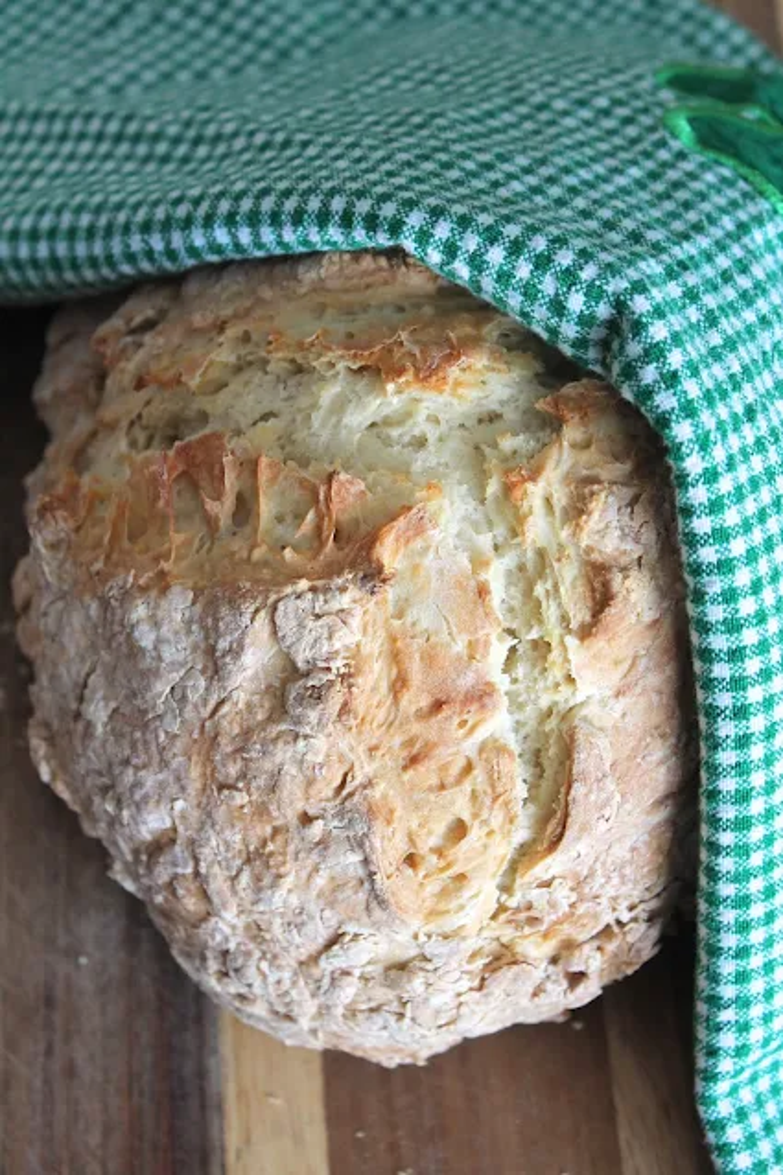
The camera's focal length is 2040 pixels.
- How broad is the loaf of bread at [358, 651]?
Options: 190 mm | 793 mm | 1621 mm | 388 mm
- 190 mm
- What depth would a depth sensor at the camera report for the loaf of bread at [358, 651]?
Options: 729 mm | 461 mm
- 461 mm
